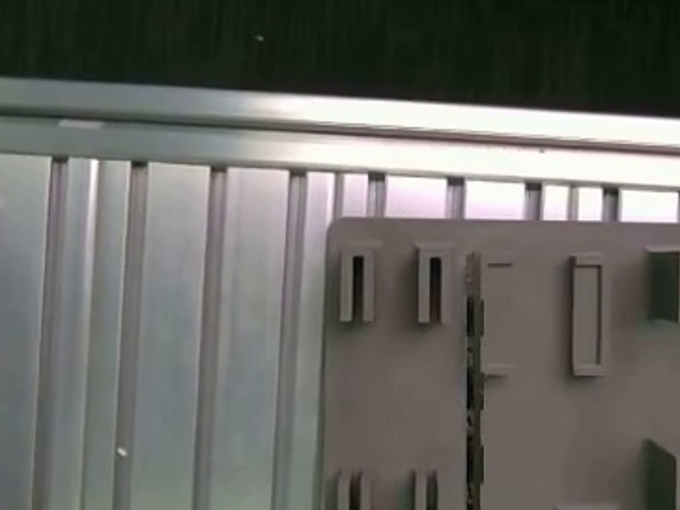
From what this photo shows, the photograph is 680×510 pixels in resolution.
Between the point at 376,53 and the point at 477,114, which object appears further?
the point at 376,53

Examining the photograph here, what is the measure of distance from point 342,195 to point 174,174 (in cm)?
8.4

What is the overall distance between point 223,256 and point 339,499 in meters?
0.131

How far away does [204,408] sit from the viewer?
37.8 centimetres

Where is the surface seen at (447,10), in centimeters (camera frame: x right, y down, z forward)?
(17.3, -39.2, 117.5)

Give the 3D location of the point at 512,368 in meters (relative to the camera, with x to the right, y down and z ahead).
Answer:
(0.085, 0.056, 0.358)

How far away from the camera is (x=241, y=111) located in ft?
1.236

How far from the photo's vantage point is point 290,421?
374 millimetres

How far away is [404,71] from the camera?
1.178 m

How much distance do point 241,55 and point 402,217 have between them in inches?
35.39

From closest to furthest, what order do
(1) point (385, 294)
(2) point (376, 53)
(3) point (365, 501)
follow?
(3) point (365, 501)
(1) point (385, 294)
(2) point (376, 53)

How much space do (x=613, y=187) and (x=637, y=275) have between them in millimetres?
46

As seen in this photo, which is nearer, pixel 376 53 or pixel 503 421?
pixel 503 421

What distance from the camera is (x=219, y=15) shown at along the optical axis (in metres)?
1.200

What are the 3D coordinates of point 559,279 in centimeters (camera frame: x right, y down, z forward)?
(10.9, 1.2, 35.8)

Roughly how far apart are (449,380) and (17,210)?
0.753ft

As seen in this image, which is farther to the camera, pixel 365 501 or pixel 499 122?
pixel 499 122

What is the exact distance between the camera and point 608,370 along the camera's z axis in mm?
356

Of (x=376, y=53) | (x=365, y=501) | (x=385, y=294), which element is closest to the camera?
(x=365, y=501)

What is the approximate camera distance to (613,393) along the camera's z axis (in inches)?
14.01

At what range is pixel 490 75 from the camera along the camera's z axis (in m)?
1.170

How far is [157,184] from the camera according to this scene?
38.0 centimetres

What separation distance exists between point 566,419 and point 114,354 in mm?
227
